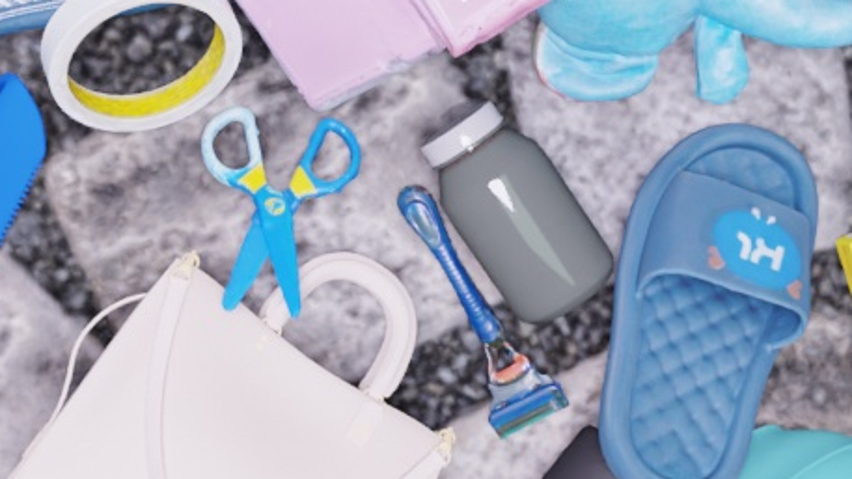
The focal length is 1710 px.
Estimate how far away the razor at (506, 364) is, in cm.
88.7
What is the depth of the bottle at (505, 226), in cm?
86.6
